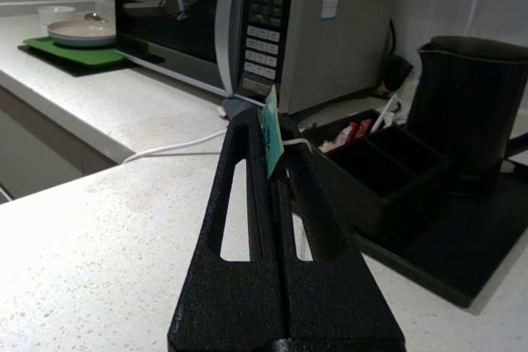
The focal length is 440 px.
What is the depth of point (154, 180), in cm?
55.6
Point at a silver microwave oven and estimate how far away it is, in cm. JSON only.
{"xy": [248, 15], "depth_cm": 68.8}
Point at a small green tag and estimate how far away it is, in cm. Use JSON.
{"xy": [272, 161], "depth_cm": 10.6}
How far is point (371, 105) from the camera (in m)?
0.86
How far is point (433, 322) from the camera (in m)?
0.38
